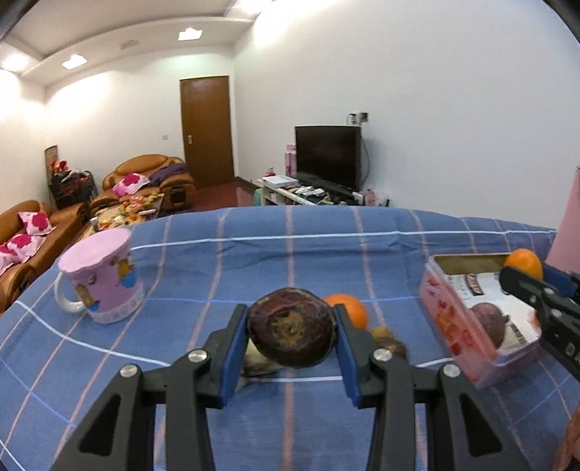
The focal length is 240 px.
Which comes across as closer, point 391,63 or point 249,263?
point 249,263

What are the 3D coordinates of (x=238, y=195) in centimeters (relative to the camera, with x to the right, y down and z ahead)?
(-80.1, -63.3, 362.9)

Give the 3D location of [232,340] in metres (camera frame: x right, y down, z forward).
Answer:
(-0.023, 0.041, 0.085)

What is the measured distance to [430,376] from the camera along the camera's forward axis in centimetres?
6.2

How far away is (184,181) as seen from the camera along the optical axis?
2.90 m

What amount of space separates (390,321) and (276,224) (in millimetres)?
180

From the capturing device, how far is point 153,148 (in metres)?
3.37

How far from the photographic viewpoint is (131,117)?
296.4 cm

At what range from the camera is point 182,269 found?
0.29 m

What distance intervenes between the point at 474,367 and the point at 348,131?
1559 millimetres

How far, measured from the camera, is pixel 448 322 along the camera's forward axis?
0.18 meters

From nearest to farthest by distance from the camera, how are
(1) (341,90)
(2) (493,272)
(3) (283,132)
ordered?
1. (2) (493,272)
2. (1) (341,90)
3. (3) (283,132)

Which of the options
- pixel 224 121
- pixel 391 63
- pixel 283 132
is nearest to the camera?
pixel 391 63

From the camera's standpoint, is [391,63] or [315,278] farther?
[391,63]

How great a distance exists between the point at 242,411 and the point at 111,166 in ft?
14.28

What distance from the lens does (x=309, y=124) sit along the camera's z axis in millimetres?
2073

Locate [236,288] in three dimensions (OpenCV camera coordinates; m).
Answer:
(-0.062, 0.060, 0.262)

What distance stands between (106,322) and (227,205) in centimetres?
311.6

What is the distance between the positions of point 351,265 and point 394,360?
0.21 metres

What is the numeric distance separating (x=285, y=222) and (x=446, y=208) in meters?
1.19

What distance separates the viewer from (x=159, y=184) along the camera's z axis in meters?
2.90

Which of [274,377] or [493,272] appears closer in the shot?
[274,377]

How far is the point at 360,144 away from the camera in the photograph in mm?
1431
